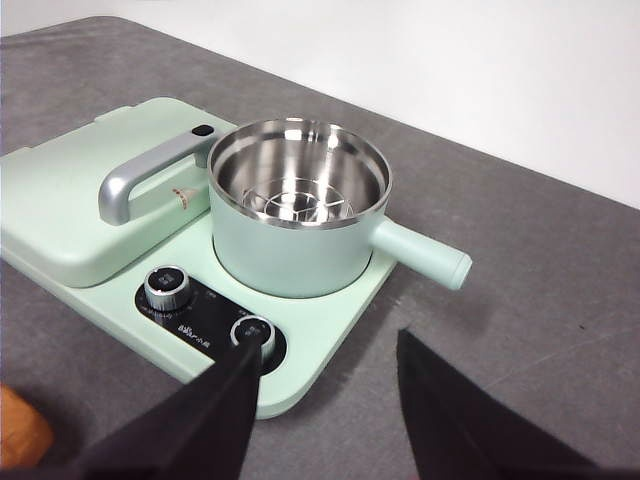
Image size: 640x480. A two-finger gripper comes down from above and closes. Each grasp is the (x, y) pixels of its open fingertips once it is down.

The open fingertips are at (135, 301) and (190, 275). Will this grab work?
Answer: Yes

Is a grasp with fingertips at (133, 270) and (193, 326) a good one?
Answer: Yes

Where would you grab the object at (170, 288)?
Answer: [[142, 266], [198, 320]]

